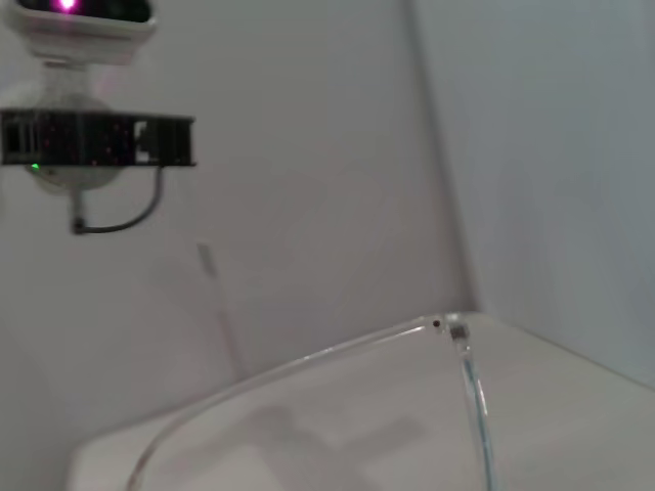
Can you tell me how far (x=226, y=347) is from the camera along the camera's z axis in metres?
0.810

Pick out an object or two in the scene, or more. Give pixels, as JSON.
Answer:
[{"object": "clear glasses", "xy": [308, 364]}]

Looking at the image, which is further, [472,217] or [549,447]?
[472,217]

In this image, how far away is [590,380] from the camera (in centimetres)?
68.3

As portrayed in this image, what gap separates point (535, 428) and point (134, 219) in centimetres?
50.0

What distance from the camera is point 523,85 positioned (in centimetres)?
61.7

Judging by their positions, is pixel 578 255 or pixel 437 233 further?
pixel 437 233

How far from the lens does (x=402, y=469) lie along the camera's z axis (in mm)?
583

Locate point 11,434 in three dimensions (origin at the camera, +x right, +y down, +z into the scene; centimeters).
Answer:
(-38.4, 22.3, 74.3)

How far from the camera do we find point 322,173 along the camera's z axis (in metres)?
0.834

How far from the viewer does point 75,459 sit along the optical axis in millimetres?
728

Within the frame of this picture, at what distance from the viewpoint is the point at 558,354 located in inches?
29.42

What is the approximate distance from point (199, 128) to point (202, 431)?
14.03 inches

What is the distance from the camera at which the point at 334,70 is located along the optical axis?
81.4 centimetres

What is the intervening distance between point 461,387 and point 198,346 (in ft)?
1.096

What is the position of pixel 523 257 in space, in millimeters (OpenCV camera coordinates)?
(226, 12, 742)

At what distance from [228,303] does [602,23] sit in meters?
0.539
